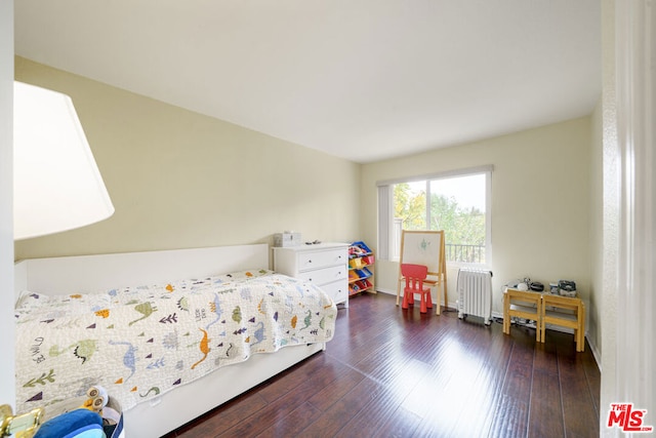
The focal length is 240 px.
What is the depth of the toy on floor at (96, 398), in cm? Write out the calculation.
Edge pixels: (101, 385), (92, 410)
Actual size ≈ 11.7 cm
Size in the image = √((101 − 92)² + (410 − 385)²) = 27 px
Distance = focal length × actual size ÷ size in the image = 240 × 11.7 ÷ 27 = 104.0 cm
